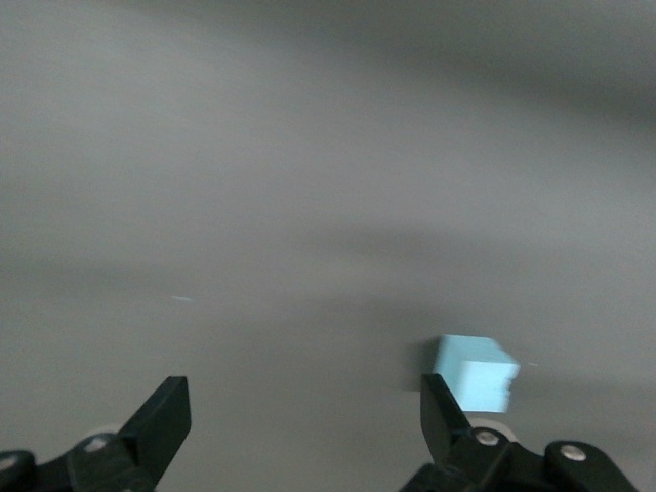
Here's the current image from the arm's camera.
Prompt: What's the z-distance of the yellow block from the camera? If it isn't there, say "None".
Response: None

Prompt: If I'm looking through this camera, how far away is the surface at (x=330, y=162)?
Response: Its depth is about 40.5 centimeters.

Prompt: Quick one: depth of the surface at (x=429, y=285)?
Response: Approximately 45.1 centimeters.

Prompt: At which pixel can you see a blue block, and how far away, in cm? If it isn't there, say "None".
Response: (x=474, y=374), 42.3 centimeters

